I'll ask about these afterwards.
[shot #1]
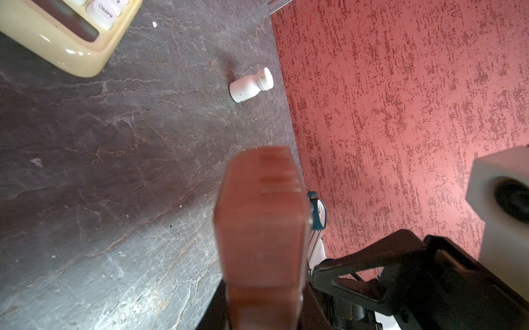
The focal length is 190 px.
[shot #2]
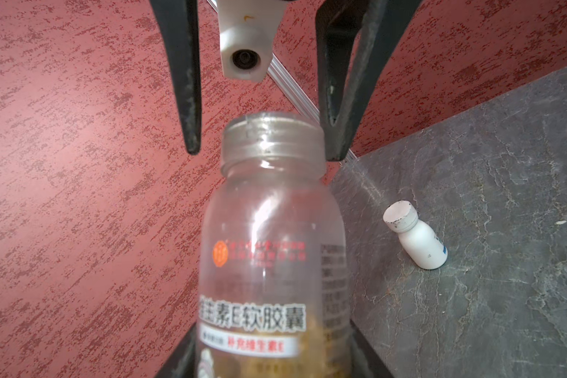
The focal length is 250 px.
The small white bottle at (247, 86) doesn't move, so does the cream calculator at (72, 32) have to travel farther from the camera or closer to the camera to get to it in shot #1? farther
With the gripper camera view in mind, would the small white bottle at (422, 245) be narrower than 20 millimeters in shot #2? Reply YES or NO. NO
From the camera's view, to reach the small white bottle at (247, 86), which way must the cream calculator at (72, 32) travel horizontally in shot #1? right
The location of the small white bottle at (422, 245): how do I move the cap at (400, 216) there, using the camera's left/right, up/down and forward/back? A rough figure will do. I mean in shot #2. right 25 millimeters / down 29 millimeters / forward 4 millimeters
